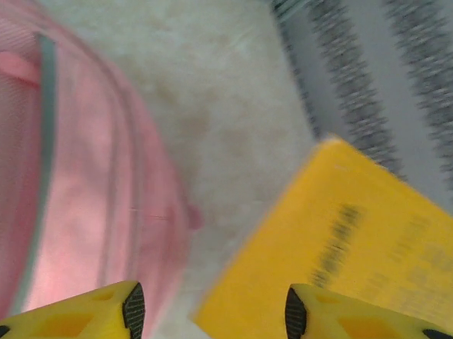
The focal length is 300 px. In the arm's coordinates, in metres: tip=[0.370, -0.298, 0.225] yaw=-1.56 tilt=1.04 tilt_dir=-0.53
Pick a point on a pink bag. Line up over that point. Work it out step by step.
Pink bag: pixel (81, 211)
Where the gripper would land: (41, 301)
Gap right in the picture: about -0.013 m (as if seen from straight overhead; perspective puts the point's pixel right of the landing spot)
Gap up in the picture: about 0.048 m
Picture right, in the arm's axes = (cos(yaw), sin(yaw)) = (cos(-1.56), sin(-1.56)) = (0.011, -1.000)
Picture up, in the arm's axes = (-sin(yaw), cos(yaw)) = (1.000, 0.011)
Move = gap right * picture right + gap up * picture up = -0.013 * (0.011, -1.000) + 0.048 * (1.000, 0.011) = (0.048, 0.014) m
Goal = tip + move = (0.370, -0.298) + (0.048, 0.014) = (0.418, -0.284) m
Distance to move = sqrt(0.048^2 + 0.014^2) = 0.050 m
Lined up already (within 0.02 m)? 0.050 >= 0.02, so no
